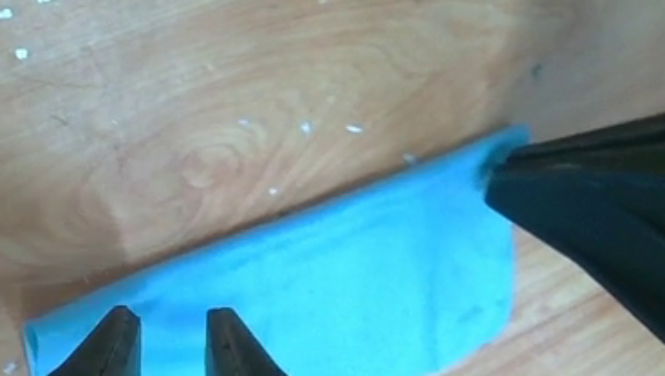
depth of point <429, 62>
Approximately 0.197 m
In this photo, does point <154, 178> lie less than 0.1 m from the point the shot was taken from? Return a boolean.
False
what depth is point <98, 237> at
Approximately 0.157 m
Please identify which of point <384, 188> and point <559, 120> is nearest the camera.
Point <384, 188>
